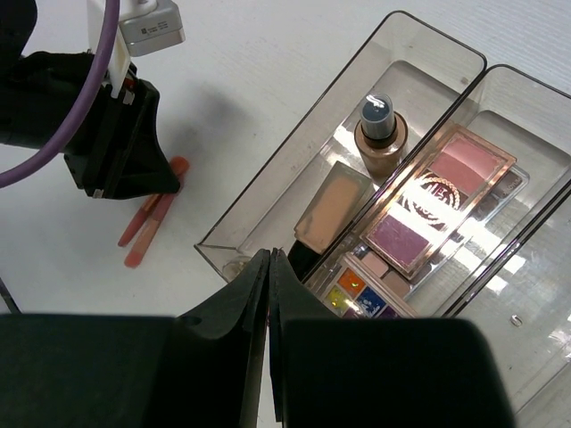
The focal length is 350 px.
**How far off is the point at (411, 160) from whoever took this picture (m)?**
About 0.226m.

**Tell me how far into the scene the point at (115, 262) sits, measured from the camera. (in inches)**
Its depth is about 14.8in.

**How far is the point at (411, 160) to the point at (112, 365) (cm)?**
Around 22.4cm, point to point.

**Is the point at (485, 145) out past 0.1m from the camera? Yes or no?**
Yes

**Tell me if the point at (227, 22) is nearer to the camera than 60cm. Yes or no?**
Yes

